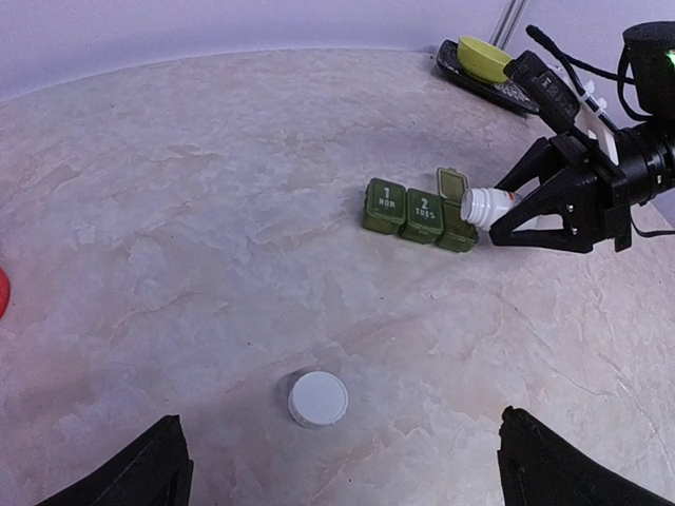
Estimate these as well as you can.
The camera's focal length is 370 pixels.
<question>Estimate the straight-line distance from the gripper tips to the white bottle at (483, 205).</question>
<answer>approximately 0.208 m</answer>
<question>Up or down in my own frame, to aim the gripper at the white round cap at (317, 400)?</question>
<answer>down</answer>
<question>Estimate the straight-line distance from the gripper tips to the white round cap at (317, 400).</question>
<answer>approximately 0.088 m</answer>
